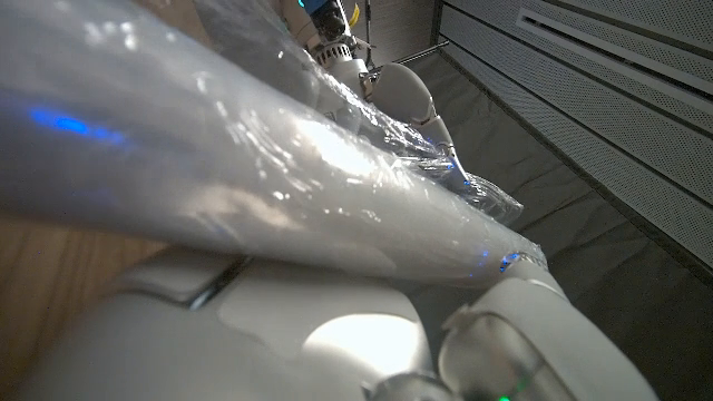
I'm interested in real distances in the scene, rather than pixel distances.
How long would a straight line from the point at (504, 48) to the point at (557, 95) be? 14.8 in
How long would a straight line from the point at (604, 258) to the point at (475, 28) be? 56.0 in
How long would a straight line from the point at (517, 135) to the point at (630, 177) be? 31.6 in
how far away is the point at (630, 177) from the camera in this shot 44.2 in
Which of the point at (557, 95) and the point at (517, 135) is at the greater distance from the camera? The point at (557, 95)
is the point at (475, 28) more distant from the lens than the point at (619, 105)
True or false? True
